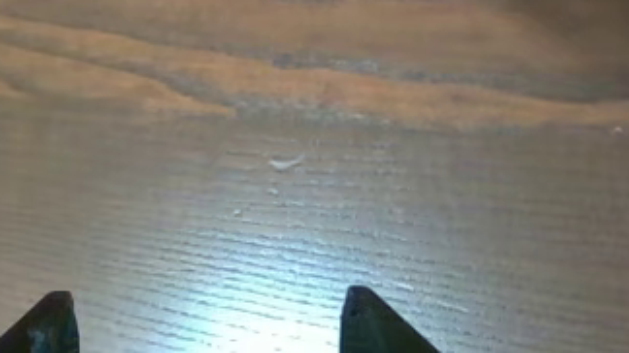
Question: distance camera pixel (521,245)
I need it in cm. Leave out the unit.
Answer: 22.8

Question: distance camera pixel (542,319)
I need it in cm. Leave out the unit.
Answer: 22.8

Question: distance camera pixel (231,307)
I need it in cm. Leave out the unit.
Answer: 25.6

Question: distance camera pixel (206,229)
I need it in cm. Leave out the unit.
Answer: 25.6

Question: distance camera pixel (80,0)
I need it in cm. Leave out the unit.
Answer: 26.4

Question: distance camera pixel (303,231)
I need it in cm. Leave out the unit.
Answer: 24.6

